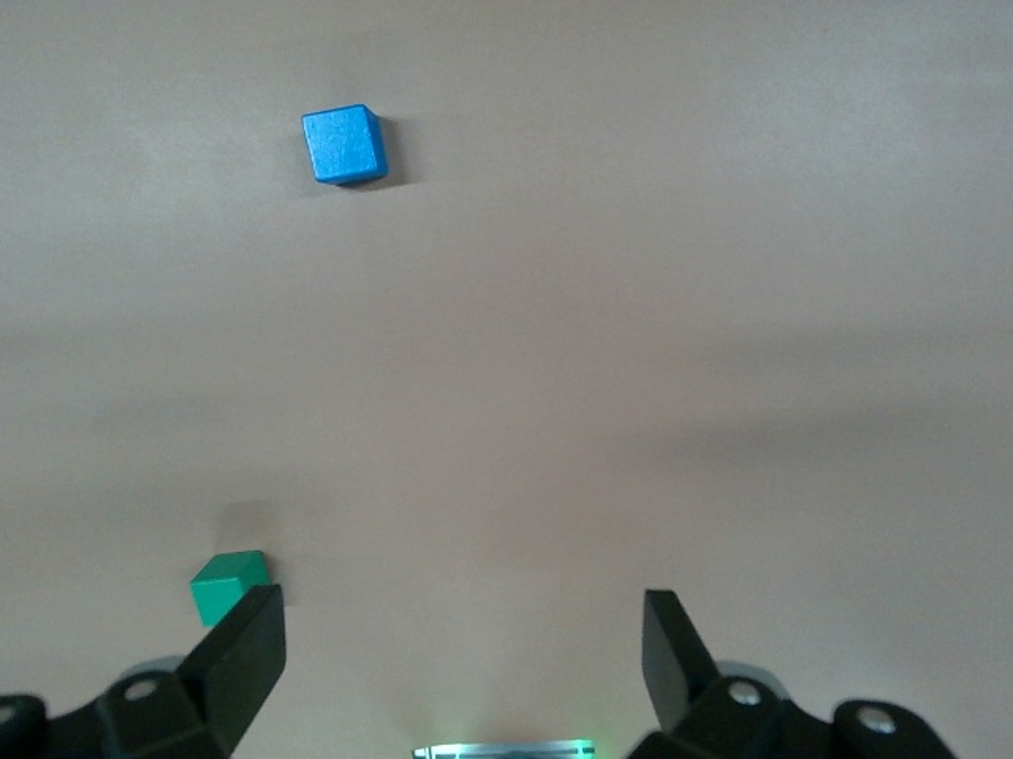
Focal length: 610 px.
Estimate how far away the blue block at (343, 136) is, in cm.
43.7
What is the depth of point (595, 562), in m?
0.605
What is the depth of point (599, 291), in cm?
53.5
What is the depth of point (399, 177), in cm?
51.3
